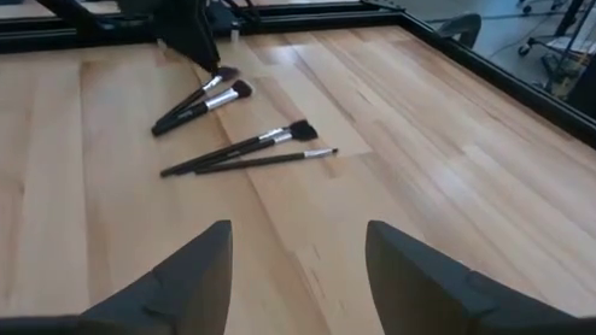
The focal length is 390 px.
the point at x=136, y=200 vs the brushes at x=246, y=142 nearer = point at x=136, y=200
lens-to-point at x=488, y=17 distance (m) = 3.635
measured depth of the point at x=234, y=227 (m) = 0.304
distance from the point at x=494, y=171 to the brushes at x=246, y=142 (m) = 0.247
the point at x=457, y=329 vs the point at x=494, y=171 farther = point at x=494, y=171
lens-to-point at x=158, y=110 distance (m) = 0.413
the point at x=304, y=164 observed depth (m) = 0.375
